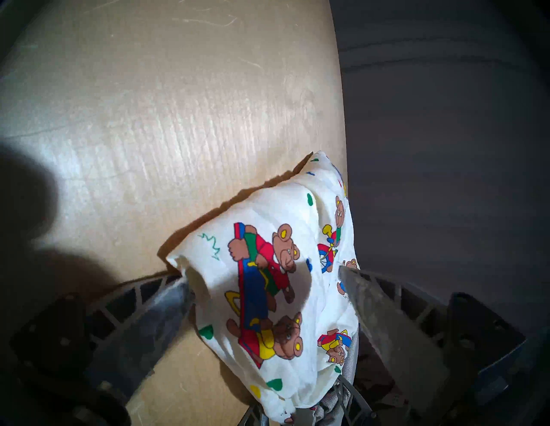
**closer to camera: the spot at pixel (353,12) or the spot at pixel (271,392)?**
the spot at pixel (271,392)

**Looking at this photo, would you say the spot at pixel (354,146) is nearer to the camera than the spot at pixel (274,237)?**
No.

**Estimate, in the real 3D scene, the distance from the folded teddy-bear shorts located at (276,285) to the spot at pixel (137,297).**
Straight line: 6.6cm.

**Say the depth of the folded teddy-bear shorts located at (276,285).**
Somewhere near 11.1cm.

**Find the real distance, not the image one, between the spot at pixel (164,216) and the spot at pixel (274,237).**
Best guess: 5.8cm.

